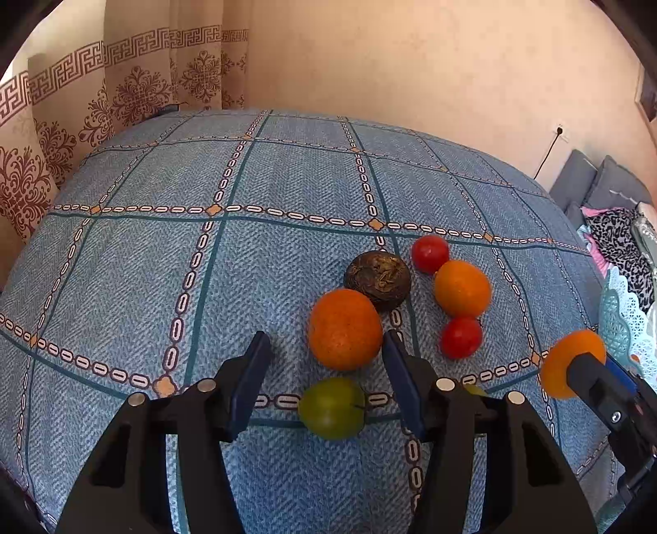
Measured in 3D, the distance from the green fruit at (332, 407) to the point at (465, 293) is 10.1 centimeters.
Measured in 3D, the distance from the point at (351, 87) to the point at (323, 62) is 15.1 centimeters.
Measured in 3D, the distance from the point at (414, 371) to the point at (307, 460) is 6.6 centimeters.
Measured in 3D, the distance from the point at (207, 276) to the point at (410, 242) is 14.9 centimeters.
The green fruit at (332, 407) is at a depth of 9.0 centimeters.
From where the picture was taken, the point at (351, 87) is about 78.5 centimeters away.
Looking at the point at (207, 276) and the point at (410, 242), what sits nearer the lens is the point at (207, 276).
In camera coordinates, the point at (465, 293) has a depth of 13.5 centimeters.
